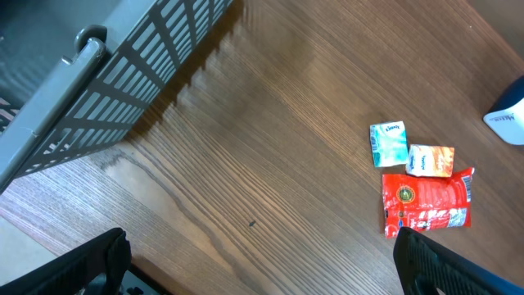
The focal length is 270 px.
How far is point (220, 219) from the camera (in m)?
0.434
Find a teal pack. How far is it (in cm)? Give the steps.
Pixel: (388, 138)
Opposite edges: (386, 123), (392, 165)
Size in the image = √((392 − 386)² + (165 − 123)²) = 42 px
Actual size ≈ 7.1 cm
Depth = focal length × actual size ÷ size in the image = 270 × 7.1 ÷ 42 = 45.6 cm
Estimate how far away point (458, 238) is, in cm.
48.7
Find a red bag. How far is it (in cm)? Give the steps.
Pixel: (426, 201)
Opposite edges: (384, 206), (470, 200)
Size in the image = √((470 − 384)² + (206 − 200)²) = 86 px
Actual size ≈ 14.2 cm
Depth = focal length × actual size ÷ size in the image = 270 × 14.2 ÷ 86 = 44.6 cm
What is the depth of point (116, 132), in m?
0.331
